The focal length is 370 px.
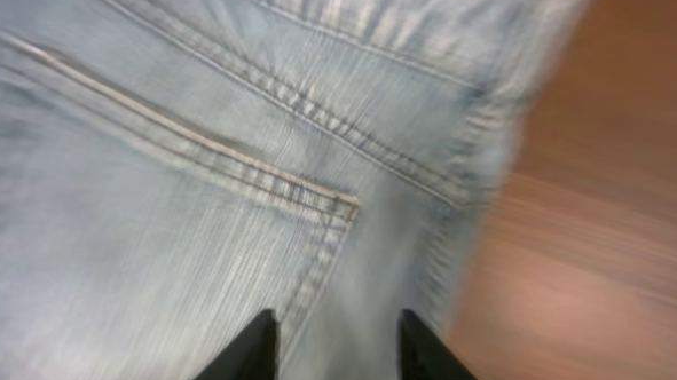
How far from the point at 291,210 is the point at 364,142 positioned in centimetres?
4.0

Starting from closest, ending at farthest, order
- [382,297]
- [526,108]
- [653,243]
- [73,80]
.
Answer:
[73,80], [382,297], [526,108], [653,243]

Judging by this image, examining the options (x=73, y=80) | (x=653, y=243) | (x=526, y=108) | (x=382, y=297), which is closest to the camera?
(x=73, y=80)

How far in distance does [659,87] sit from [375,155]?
0.186m

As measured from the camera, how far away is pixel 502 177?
0.658 ft

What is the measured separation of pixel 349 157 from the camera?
152 mm

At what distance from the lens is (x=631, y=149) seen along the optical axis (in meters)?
0.213

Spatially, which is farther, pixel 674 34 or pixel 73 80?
pixel 674 34

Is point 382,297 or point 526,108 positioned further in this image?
point 526,108

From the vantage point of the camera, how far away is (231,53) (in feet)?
0.438

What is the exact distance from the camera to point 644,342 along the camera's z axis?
8.94 inches

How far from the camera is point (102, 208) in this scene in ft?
0.440

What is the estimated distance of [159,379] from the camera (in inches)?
5.70

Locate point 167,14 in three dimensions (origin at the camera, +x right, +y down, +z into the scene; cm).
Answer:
(-5.7, -5.9, 12.5)

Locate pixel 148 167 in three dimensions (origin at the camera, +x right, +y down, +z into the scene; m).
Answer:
(-0.069, -0.008, 0.136)

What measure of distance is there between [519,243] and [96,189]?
0.204 meters

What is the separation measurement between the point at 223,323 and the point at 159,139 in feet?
0.250

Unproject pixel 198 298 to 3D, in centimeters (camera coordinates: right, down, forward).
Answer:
(-5.5, 4.3, 14.6)

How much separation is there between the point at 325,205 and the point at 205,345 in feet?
0.244

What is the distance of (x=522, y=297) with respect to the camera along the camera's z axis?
209 mm

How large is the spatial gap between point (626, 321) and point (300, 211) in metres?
0.217

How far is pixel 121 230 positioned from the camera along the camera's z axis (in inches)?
5.37

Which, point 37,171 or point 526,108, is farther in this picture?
point 526,108
